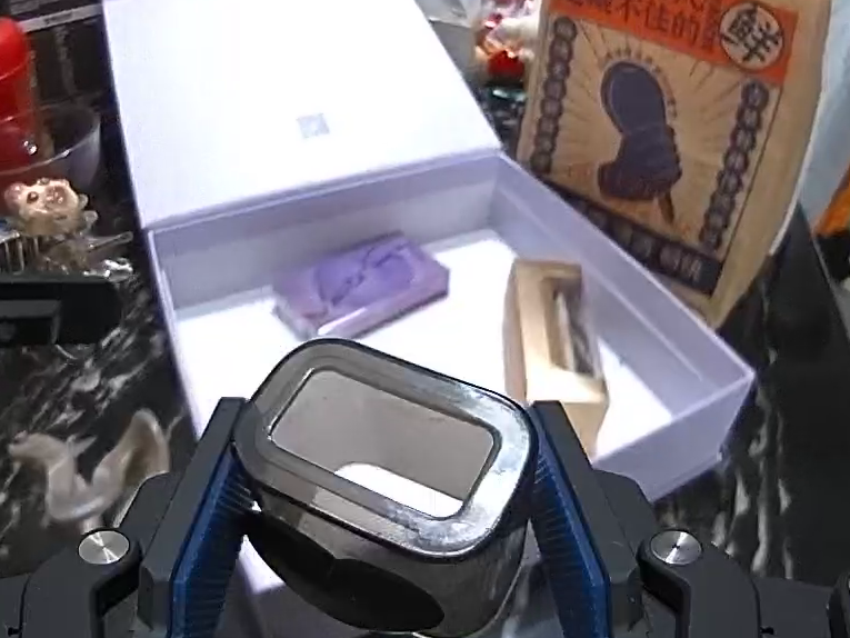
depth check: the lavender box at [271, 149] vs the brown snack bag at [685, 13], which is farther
The lavender box.
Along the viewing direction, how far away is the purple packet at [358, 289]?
37.5 cm.
